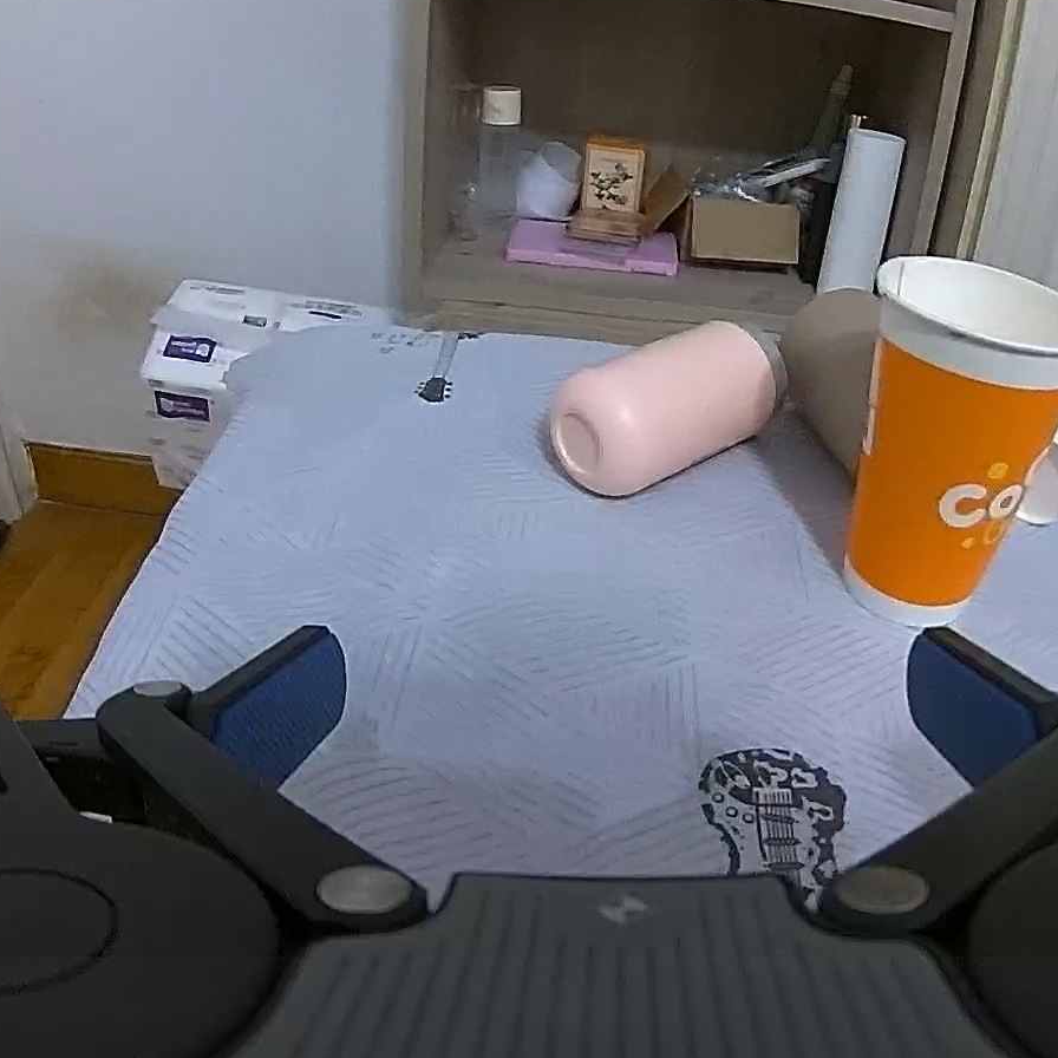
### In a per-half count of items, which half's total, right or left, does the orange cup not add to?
Left

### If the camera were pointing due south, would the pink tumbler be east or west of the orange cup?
East

